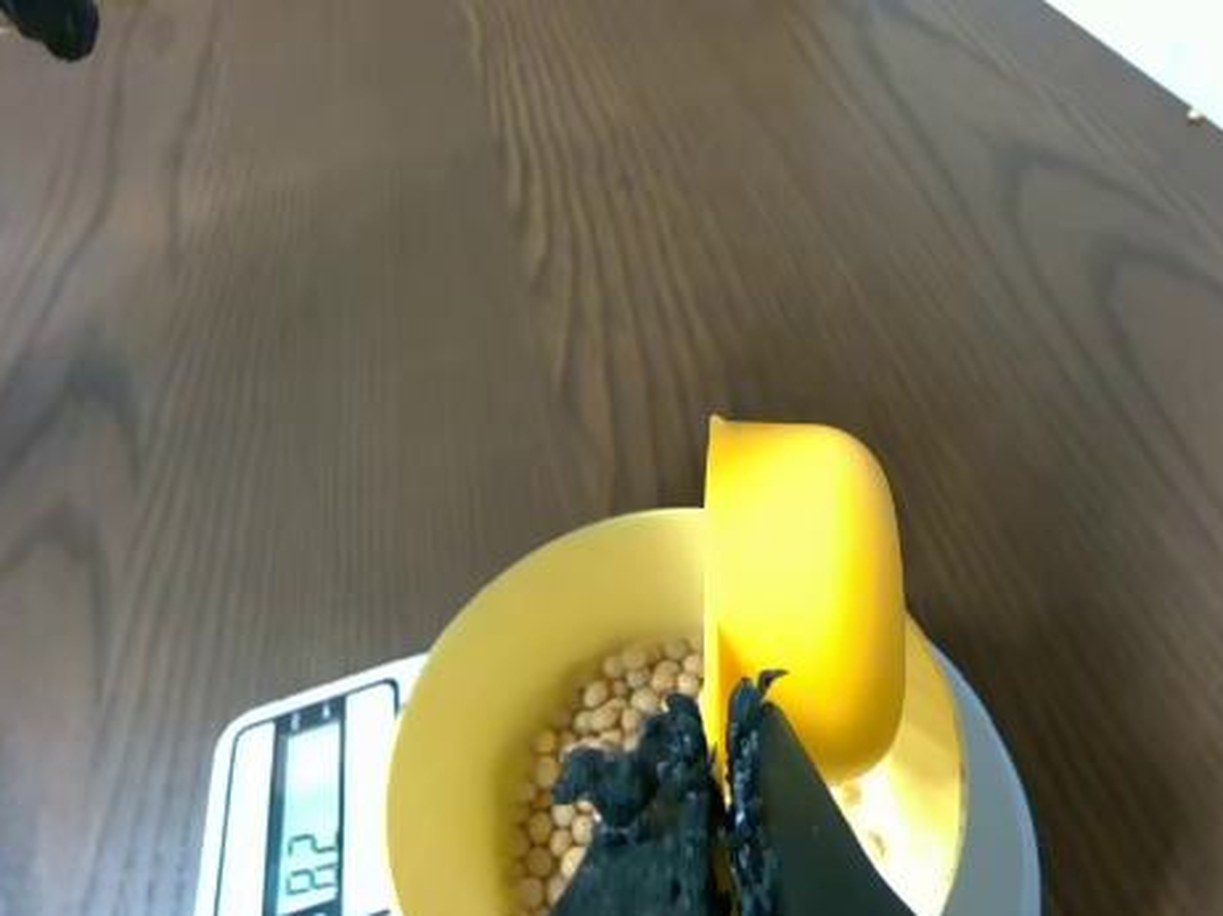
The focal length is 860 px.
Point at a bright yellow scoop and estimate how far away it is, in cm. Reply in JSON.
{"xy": [800, 530], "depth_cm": 12.9}
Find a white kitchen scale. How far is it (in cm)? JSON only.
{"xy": [295, 890], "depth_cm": 22.9}
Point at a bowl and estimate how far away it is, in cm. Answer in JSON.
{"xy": [602, 594], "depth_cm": 22.0}
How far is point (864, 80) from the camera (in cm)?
49.3
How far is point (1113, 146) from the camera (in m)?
0.427
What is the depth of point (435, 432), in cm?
35.4
